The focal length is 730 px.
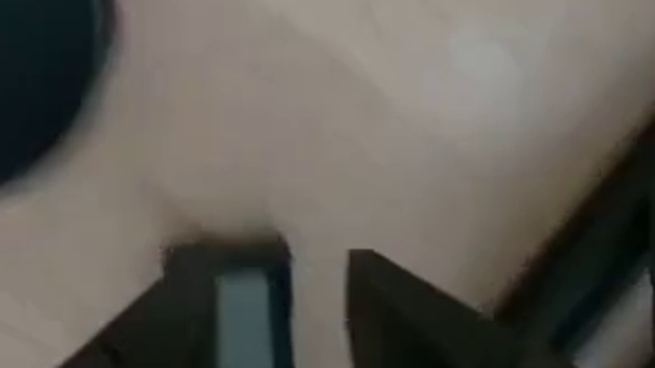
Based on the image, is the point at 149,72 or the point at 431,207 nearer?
the point at 149,72

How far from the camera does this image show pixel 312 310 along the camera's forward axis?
0.715 feet

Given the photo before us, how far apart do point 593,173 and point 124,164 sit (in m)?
0.136

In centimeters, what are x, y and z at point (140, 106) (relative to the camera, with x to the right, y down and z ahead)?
(-5.1, -2.1, 19.3)

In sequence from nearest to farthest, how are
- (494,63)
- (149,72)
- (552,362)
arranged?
(552,362)
(149,72)
(494,63)

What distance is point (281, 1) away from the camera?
0.195m

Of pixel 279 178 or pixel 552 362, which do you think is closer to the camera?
pixel 552 362

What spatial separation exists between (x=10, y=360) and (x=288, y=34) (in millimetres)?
121

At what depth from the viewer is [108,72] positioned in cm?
18.9

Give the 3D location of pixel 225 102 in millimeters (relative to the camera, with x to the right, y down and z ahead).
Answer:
(-28, -22, 198)

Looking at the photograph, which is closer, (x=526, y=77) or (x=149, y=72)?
(x=149, y=72)

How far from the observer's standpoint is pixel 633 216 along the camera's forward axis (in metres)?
0.216

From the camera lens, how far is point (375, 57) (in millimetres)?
205

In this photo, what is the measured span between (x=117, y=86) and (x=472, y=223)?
109mm

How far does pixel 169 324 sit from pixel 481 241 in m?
0.158

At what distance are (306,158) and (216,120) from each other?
28mm

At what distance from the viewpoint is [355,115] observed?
0.680ft

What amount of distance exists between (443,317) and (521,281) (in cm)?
15.1

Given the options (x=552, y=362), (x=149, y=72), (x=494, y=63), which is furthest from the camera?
(x=494, y=63)

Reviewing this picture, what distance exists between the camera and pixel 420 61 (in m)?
0.208

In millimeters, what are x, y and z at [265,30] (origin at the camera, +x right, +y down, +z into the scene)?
(-17, -41, 196)

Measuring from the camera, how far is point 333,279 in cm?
21.7

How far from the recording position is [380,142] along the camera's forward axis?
21.1 cm
